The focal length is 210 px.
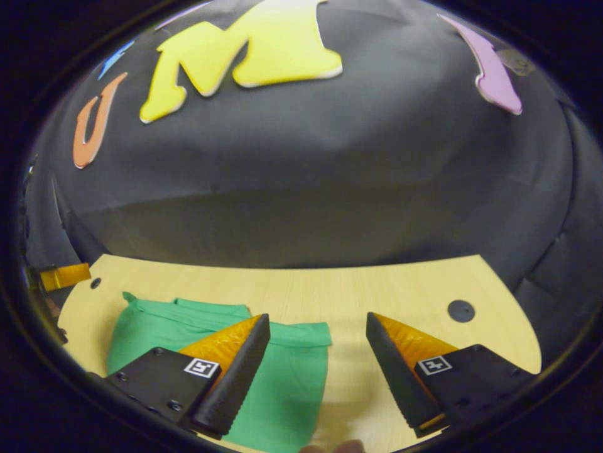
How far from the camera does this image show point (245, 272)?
359mm

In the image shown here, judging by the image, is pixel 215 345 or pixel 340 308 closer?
pixel 215 345

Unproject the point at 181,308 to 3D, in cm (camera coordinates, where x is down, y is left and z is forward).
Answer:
(15.3, 20.3, 26.7)

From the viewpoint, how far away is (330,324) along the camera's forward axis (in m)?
0.24

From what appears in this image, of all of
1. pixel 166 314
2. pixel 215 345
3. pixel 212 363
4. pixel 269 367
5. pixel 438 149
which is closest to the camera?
pixel 212 363

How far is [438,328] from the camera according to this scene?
0.20m

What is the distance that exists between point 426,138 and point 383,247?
0.717 feet

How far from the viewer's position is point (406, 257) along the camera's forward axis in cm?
34.1

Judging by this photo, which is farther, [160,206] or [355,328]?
[160,206]

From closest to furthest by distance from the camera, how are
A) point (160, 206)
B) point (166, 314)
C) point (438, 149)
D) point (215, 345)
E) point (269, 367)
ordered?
point (215, 345)
point (269, 367)
point (438, 149)
point (166, 314)
point (160, 206)

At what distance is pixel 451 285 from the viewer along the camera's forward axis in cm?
26.4

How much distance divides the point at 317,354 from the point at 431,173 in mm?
324

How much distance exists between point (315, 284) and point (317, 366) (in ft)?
0.52

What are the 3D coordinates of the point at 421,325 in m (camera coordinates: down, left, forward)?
(0.155, -0.164, 0.209)

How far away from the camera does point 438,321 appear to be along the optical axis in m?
0.21

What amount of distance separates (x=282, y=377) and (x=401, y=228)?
30.3 centimetres

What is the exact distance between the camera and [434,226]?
297 mm

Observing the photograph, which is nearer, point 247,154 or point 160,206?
point 247,154

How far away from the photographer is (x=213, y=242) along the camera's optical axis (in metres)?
0.35

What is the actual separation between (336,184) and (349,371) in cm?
27.5

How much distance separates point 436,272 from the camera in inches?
11.89

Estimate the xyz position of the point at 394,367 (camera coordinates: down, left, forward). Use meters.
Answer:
(0.082, -0.047, 0.070)

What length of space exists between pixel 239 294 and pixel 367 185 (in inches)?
11.02
